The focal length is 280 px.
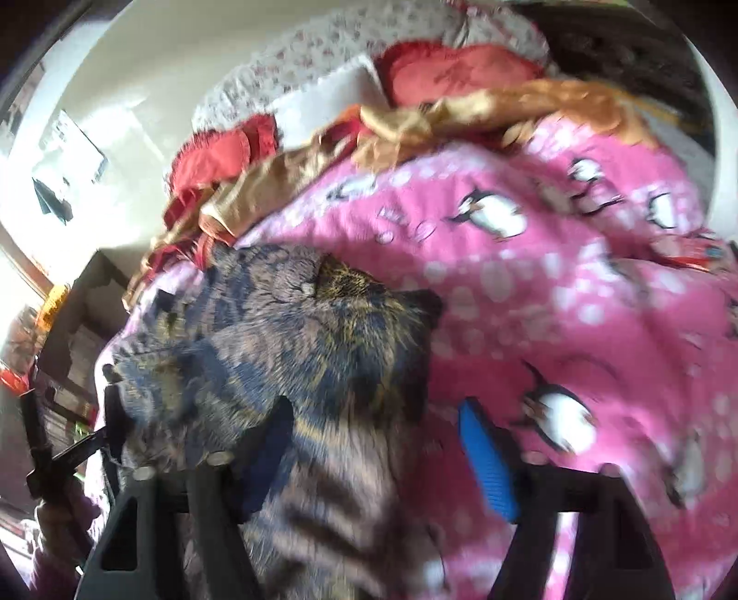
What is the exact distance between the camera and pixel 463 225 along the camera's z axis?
168mm

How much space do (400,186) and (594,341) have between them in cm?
16.9

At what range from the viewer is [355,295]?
5.95 inches

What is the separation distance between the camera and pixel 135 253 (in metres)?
1.185

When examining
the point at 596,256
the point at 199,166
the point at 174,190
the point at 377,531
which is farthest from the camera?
the point at 174,190

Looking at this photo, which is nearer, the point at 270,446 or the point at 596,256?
the point at 270,446

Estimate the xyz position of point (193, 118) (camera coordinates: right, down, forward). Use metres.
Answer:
(-0.570, -0.668, 0.586)

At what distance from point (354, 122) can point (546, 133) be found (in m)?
0.243

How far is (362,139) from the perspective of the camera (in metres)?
0.273

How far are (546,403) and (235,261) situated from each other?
24.4 centimetres

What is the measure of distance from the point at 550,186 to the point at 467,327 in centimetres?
18.9

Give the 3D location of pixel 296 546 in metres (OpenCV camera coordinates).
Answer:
(-0.041, 0.118, 0.117)

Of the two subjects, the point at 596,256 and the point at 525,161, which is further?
the point at 525,161

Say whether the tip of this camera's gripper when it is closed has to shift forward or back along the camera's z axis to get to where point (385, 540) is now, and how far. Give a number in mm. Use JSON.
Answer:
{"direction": "back", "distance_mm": 24}

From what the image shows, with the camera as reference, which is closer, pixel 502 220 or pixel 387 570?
pixel 387 570

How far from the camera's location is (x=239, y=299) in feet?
0.636

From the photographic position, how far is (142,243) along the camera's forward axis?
1.153m

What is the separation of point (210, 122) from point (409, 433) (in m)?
0.955

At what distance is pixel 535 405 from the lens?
0.130 metres

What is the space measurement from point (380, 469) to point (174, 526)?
0.285 ft

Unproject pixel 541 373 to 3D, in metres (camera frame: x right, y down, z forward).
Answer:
(0.092, 0.025, 0.134)

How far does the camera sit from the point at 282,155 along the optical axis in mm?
299

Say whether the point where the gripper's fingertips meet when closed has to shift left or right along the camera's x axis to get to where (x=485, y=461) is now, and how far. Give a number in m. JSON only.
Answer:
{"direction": "right", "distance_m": 0.035}

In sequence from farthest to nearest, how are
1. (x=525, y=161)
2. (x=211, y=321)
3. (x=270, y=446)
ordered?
1. (x=525, y=161)
2. (x=211, y=321)
3. (x=270, y=446)

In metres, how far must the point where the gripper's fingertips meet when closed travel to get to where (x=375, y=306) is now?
0.046

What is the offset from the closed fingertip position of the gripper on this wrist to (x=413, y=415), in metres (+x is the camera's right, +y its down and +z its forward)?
(0.016, 0.001, -0.012)

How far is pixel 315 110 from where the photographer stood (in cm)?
49.8
